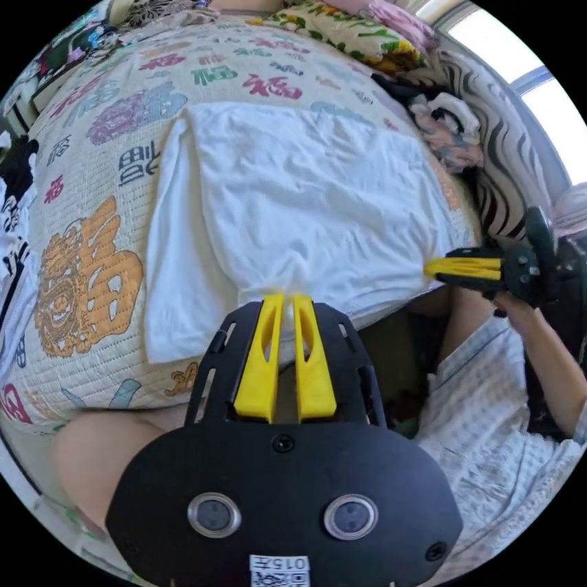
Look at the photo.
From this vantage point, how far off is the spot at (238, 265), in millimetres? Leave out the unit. 180
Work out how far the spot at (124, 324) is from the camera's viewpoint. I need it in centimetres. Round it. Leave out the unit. 15
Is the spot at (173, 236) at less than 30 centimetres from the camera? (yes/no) Yes
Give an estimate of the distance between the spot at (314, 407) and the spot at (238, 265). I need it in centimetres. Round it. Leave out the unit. 15
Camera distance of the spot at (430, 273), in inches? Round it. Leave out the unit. 11
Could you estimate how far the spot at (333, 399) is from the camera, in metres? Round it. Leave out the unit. 0.06
